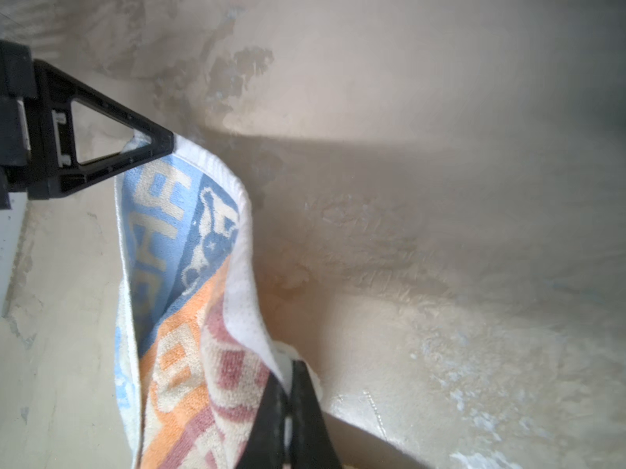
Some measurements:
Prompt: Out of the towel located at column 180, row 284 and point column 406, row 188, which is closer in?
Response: point column 406, row 188

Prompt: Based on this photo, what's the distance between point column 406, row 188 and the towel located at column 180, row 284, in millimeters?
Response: 172 mm

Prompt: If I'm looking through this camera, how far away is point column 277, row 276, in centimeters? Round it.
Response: 19 cm

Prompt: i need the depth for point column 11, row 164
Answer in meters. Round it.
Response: 0.11 m

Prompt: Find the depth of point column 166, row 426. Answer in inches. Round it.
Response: 6 in

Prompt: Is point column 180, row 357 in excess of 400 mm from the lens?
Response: no

